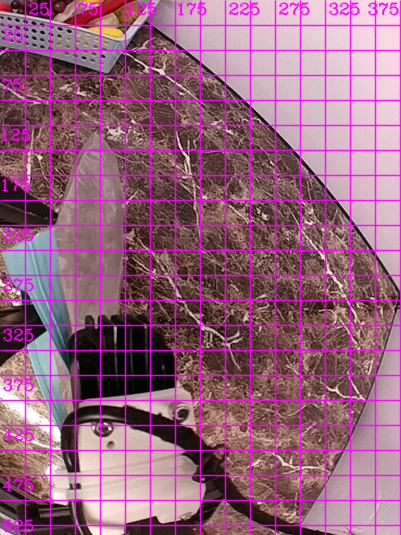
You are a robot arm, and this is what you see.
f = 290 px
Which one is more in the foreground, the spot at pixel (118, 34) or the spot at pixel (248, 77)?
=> The spot at pixel (118, 34)
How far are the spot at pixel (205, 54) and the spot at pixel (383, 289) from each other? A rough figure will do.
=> Approx. 65 cm
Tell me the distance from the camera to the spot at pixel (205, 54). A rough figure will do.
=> Approx. 46 cm
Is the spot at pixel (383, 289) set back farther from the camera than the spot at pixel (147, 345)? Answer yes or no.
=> Yes
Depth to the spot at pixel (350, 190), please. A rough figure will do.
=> Approx. 54 cm
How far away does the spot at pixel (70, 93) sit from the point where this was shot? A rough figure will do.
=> Approx. 34 cm
